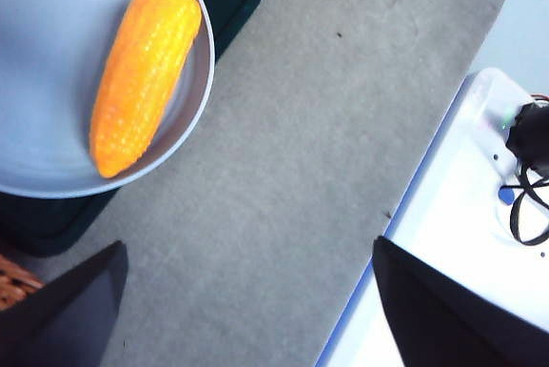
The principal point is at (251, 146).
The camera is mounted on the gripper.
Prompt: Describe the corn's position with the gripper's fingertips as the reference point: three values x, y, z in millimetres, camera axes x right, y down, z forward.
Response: [-59, -108, 152]

